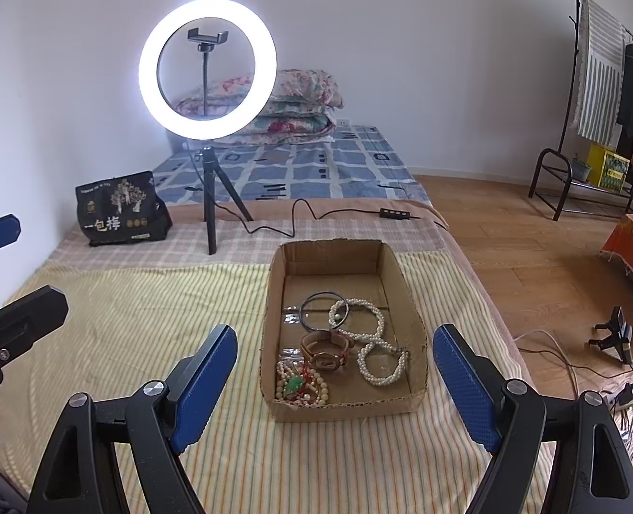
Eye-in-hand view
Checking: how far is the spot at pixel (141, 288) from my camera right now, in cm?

about 45.4cm

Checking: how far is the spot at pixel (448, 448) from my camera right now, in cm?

about 24.0cm

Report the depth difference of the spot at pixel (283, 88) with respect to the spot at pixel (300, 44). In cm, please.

about -27.6cm

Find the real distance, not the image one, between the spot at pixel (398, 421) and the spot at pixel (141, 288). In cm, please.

about 45.2cm

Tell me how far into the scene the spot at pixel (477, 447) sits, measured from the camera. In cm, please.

about 23.5cm

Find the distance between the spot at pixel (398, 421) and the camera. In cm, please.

about 27.9cm

